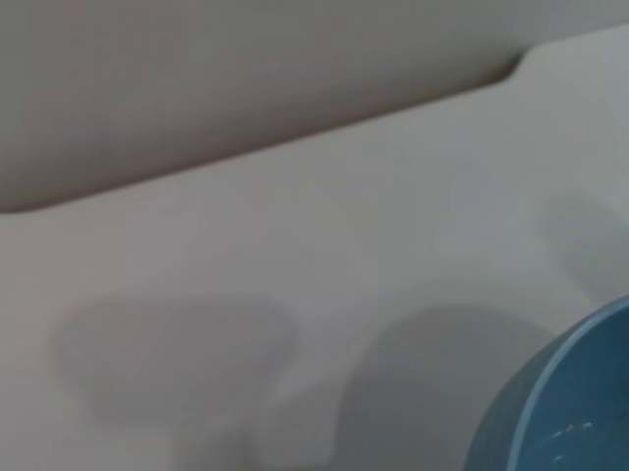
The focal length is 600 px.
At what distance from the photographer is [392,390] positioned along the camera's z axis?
27.6cm

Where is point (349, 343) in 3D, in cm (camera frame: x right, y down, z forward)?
(2.0, 5.0, 28.4)

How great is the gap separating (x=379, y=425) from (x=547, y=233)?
0.16 metres

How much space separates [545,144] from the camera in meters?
0.38

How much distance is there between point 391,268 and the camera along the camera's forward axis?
1.021 ft

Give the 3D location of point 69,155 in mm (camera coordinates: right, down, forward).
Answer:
(-121, -42, 305)

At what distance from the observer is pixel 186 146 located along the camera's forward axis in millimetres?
340

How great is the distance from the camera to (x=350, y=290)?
299 millimetres

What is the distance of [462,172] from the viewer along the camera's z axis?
357mm

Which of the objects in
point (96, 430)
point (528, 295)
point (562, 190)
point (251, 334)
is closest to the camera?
point (96, 430)

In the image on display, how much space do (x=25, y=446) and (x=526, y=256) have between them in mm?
259

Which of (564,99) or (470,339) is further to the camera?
(564,99)

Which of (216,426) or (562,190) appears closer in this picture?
(216,426)

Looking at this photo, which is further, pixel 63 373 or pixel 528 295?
pixel 528 295

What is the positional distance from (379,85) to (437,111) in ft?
0.13

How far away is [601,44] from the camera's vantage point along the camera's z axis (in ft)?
1.48

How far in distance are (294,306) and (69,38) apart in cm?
15.3

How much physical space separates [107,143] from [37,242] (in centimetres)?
6.3

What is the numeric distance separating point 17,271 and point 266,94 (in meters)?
0.16

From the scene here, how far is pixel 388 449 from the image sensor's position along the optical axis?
0.26m

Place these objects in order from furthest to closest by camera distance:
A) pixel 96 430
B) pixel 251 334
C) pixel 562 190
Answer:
pixel 562 190 > pixel 251 334 > pixel 96 430

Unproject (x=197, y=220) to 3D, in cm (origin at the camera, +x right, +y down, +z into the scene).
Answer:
(-5.7, -0.9, 30.5)

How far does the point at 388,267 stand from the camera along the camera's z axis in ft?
1.02
